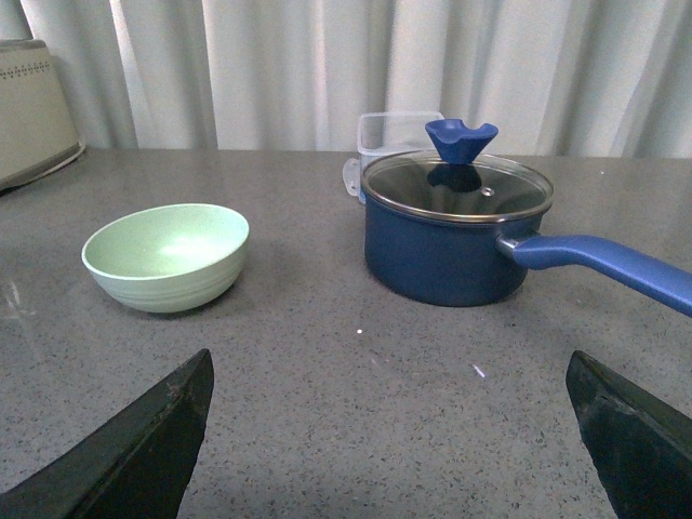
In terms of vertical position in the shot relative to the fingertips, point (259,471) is further down.
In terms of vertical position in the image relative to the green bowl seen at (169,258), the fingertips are further down.
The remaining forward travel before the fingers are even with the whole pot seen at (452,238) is 22.8 cm.
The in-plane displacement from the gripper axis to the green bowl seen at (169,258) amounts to 18.5 cm to the left and 13.9 cm down.
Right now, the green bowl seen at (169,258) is 37.5 cm from the gripper tips.
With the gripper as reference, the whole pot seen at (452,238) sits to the right.
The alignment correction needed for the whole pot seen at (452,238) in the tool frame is 7.4 cm to the right and 8.2 cm down.
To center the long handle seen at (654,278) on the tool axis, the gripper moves 16.8 cm to the right and 5.9 cm down.
